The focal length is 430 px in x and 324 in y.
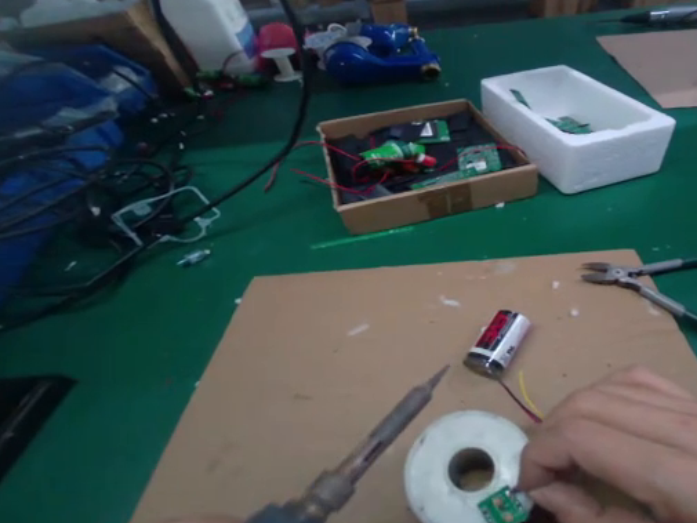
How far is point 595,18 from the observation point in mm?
741

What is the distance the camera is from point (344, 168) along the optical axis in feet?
1.608

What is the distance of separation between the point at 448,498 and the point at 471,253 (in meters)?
0.223

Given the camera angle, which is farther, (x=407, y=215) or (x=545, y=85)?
(x=545, y=85)

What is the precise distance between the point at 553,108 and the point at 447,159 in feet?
0.623

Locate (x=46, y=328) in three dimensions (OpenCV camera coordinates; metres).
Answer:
(-0.224, 0.062, 0.431)

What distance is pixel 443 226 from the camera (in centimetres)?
39.6

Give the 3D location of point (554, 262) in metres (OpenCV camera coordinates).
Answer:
(0.163, 0.004, 0.323)

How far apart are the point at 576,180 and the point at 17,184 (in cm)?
52.6

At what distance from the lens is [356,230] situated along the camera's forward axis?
404 mm

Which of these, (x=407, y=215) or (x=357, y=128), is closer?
(x=407, y=215)

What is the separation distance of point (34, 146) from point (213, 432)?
0.417 meters

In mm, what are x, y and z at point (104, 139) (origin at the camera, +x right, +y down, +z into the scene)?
(-303, -213, 637)

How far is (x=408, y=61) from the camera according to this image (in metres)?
0.652

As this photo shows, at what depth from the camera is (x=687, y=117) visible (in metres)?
0.428

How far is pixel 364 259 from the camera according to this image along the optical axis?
40.0cm

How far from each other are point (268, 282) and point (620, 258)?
0.957ft

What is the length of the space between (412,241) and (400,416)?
24.8cm

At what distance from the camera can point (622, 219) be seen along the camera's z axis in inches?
13.30

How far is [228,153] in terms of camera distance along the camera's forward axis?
631 mm
